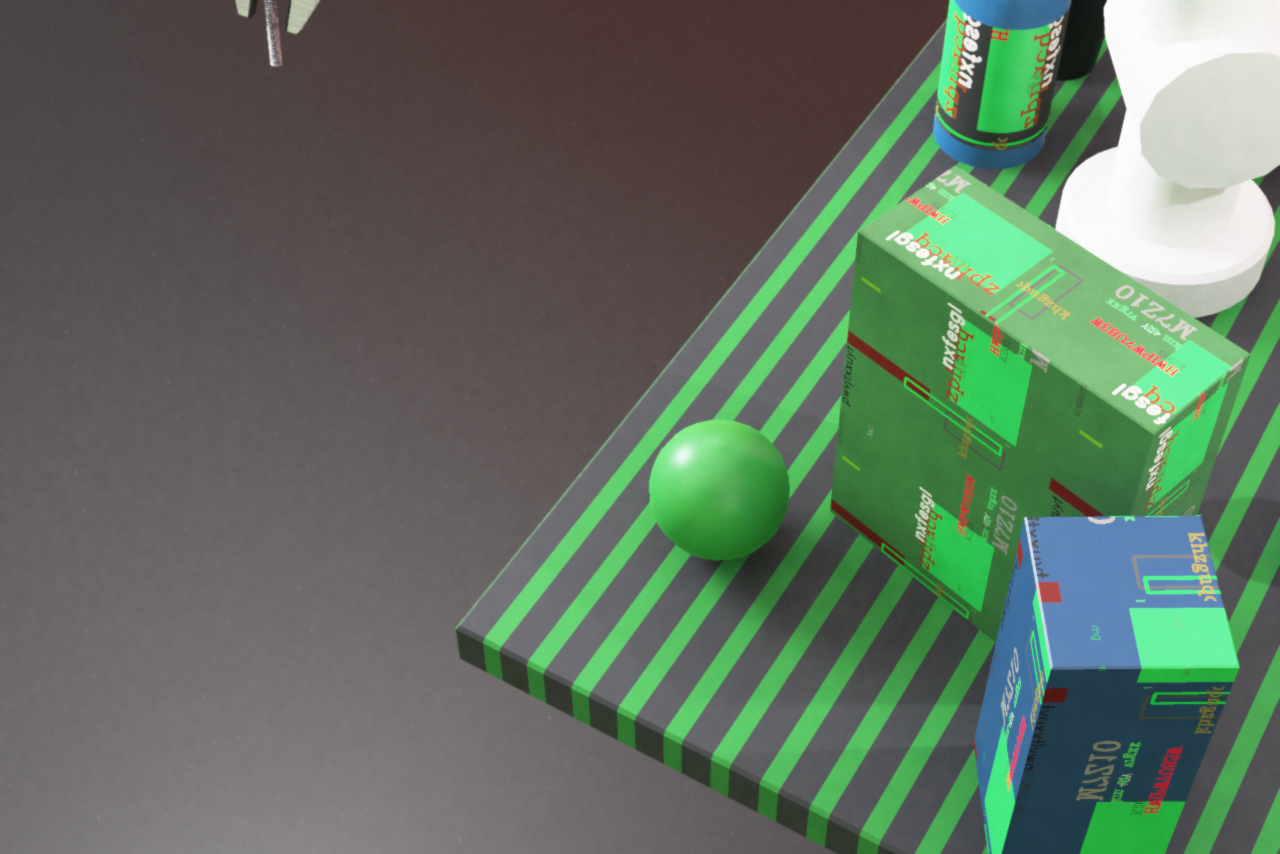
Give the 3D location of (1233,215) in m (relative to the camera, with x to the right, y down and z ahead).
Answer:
(0.337, -0.120, 1.069)

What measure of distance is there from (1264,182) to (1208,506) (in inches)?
10.36

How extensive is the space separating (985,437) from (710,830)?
1121mm

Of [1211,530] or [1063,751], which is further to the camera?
[1211,530]

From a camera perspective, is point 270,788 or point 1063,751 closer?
point 1063,751

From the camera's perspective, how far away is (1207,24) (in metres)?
0.938

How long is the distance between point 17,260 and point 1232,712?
1.919m

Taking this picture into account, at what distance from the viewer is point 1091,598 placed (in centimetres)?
72.7

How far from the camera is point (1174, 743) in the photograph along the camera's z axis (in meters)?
0.747

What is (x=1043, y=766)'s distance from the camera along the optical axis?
0.760 m

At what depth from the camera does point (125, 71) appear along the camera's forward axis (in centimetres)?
269.1

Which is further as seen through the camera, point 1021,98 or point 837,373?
point 1021,98

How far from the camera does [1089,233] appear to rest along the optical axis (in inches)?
41.78

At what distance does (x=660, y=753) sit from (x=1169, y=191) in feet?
1.363

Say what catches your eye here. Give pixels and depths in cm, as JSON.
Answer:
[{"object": "bolt", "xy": [273, 32], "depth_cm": 96.6}]

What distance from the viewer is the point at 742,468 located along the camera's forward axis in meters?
0.910

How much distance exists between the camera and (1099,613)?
723 mm

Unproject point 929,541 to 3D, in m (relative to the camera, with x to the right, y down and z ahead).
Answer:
(0.141, 0.056, 0.918)
